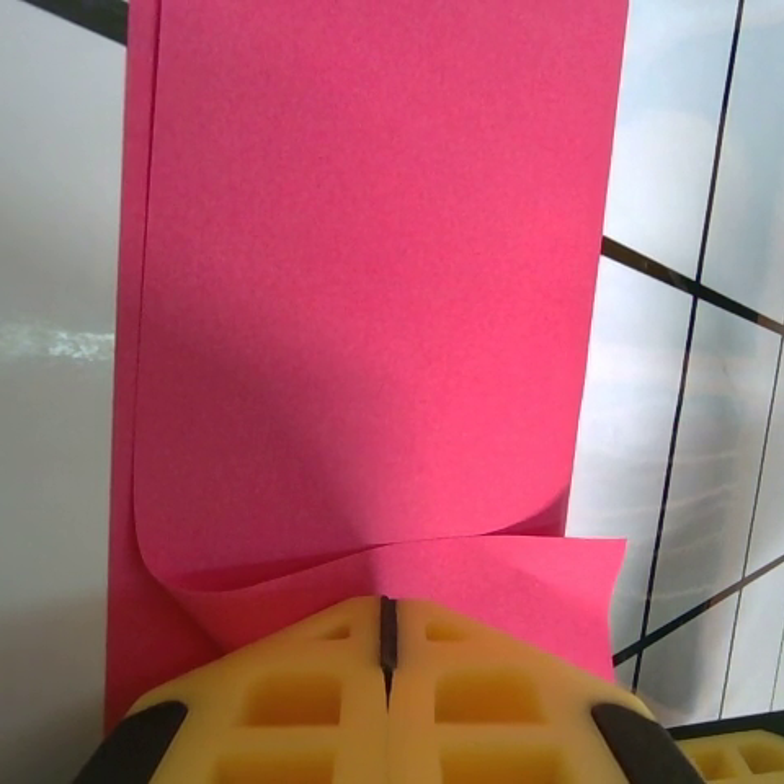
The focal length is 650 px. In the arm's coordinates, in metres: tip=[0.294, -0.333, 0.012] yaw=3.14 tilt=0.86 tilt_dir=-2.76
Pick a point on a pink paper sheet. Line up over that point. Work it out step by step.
Pink paper sheet: at (366, 180)
Where the gripper would land: (367, 620)
Gap right in the picture ≈ 0.000 m
Gap up in the picture ≈ 0.063 m
Picture right, in the arm's axes = (cos(yaw), sin(yaw)) = (cos(3.14), sin(3.14)) = (-1.000, 0.002)
Picture up, in the arm's axes = (-sin(yaw), cos(yaw)) = (-0.002, -1.000)
Move = gap right · picture right + gap up · picture up = 0.000 · (-1.000, 0.002) + 0.063 · (-0.002, -1.000) = (0.000, -0.063) m
Target = tip + move = (0.294, -0.333) + (0.000, -0.063) = (0.294, -0.396) m
Distance to move = √(0.000² + (-0.063)²) = 0.063 m
Lined up before moving (within 0.02 m)? 0.063 ≥ 0.02, so no
